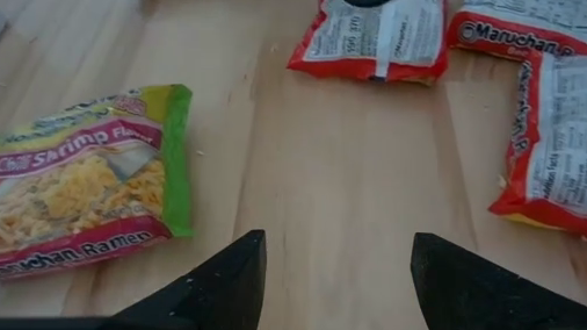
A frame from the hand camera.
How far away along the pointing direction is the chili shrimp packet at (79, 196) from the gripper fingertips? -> 9.1 cm forward.
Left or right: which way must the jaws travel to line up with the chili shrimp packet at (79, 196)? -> Easy: left.
